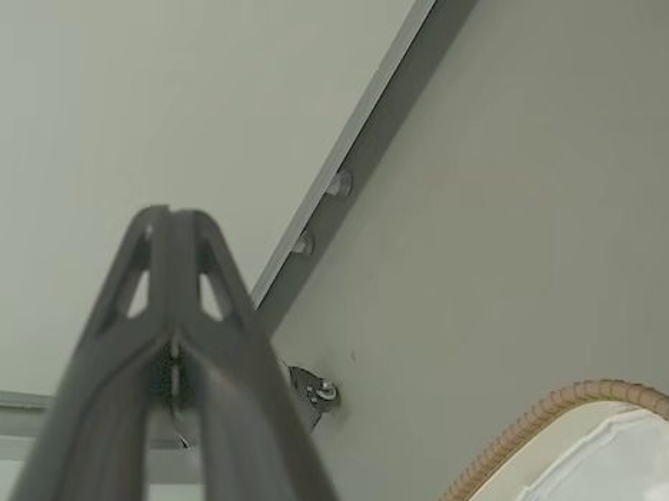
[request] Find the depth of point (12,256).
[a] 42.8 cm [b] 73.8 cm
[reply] [b]
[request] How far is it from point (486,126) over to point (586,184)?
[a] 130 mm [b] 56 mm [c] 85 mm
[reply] [a]
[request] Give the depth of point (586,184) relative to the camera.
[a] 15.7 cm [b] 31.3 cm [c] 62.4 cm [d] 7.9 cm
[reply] [c]
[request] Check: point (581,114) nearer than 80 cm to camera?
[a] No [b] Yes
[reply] [b]
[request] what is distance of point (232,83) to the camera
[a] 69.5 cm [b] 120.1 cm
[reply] [a]
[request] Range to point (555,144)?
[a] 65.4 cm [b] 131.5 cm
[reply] [a]
